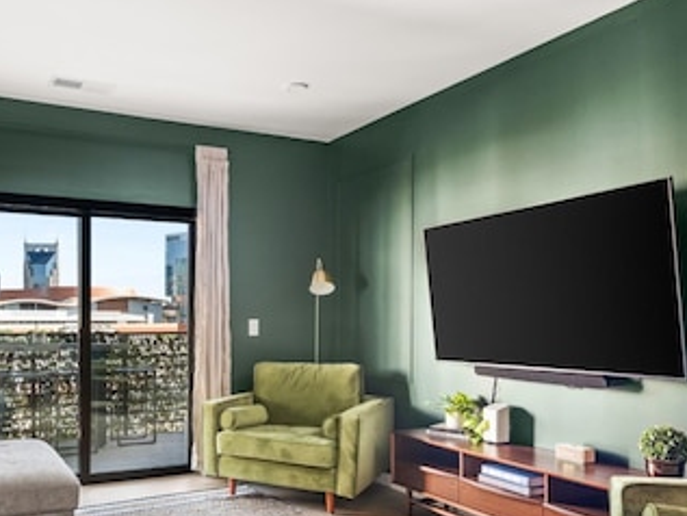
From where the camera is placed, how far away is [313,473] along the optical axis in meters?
3.80

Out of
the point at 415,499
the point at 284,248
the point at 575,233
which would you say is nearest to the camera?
the point at 575,233

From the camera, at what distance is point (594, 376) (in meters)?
3.16

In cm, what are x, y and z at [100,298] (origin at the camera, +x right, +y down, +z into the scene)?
(-172, 28, 434)

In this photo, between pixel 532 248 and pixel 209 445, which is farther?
pixel 209 445

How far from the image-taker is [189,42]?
3399 millimetres

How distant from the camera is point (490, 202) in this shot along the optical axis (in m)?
4.01

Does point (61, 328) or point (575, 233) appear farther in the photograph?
point (61, 328)

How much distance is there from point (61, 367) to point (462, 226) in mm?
2773

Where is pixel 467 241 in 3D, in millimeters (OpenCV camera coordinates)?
(646, -77, 3759)

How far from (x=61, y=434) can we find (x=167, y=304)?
121 centimetres

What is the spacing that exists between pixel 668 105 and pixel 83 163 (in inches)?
132

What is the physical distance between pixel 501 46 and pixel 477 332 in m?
1.53

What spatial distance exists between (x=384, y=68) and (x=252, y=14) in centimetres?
105

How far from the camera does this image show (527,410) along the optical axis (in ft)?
12.1

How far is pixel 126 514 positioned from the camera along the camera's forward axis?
3522mm

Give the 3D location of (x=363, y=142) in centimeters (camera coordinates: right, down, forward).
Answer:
(11, -86, 509)

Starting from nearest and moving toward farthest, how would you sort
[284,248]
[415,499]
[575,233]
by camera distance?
[575,233], [415,499], [284,248]

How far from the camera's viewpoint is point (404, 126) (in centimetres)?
469

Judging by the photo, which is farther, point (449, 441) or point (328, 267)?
point (328, 267)

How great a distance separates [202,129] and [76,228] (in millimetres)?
1222

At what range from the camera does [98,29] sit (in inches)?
125

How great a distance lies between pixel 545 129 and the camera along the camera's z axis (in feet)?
12.3
